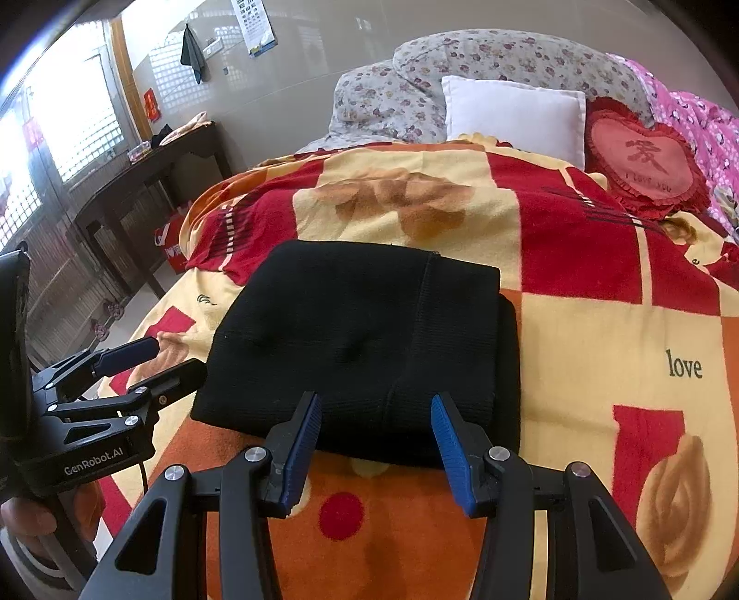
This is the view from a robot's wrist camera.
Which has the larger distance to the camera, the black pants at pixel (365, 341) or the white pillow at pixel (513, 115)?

The white pillow, by depth.

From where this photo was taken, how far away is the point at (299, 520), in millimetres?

About 147 millimetres.

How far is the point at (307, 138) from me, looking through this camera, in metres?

1.177 metres or so.

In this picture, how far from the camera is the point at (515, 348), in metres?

Somewhere near 0.168 metres.

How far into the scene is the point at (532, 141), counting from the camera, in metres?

That's 0.485 metres.

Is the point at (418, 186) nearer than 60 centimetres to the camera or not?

Yes.

